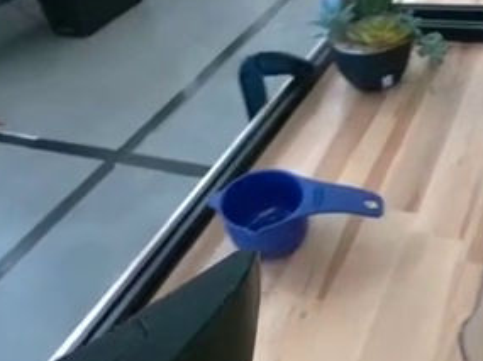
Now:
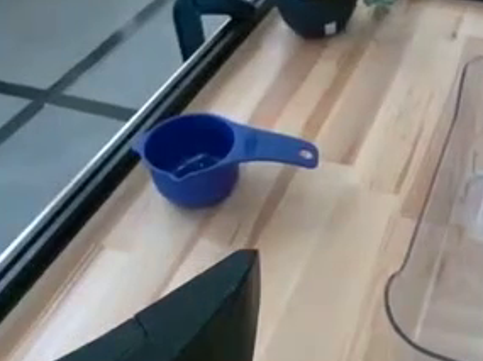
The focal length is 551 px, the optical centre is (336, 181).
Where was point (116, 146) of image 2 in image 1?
[192, 204]
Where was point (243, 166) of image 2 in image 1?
[311, 219]
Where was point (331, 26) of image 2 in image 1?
[388, 79]
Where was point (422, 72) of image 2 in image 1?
[480, 118]
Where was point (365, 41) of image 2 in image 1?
[421, 91]
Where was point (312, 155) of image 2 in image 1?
[377, 204]
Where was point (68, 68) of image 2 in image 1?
[136, 129]
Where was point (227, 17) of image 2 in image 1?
[289, 77]
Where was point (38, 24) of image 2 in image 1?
[108, 90]
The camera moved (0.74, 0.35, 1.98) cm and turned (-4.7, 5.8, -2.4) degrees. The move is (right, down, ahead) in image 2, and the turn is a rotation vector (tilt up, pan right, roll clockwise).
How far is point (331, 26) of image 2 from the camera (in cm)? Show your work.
In image 1: (388, 79)
Lens distortion: small
With the camera's turn undone = (388, 79) rotated by (4.7, -5.8, 2.4) degrees = (338, 33)
Parallax in x = 338 - 331 = 7 px, too small to triangulate
Depth ≈ 62.0 cm
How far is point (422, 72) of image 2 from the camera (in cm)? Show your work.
In image 1: (480, 118)
Lens distortion: small
With the camera's turn undone = (480, 118) rotated by (4.7, -5.8, 2.4) degrees = (427, 78)
Parallax in y = 78 - 72 = 6 px, too small to triangulate
Depth ≈ 57.7 cm
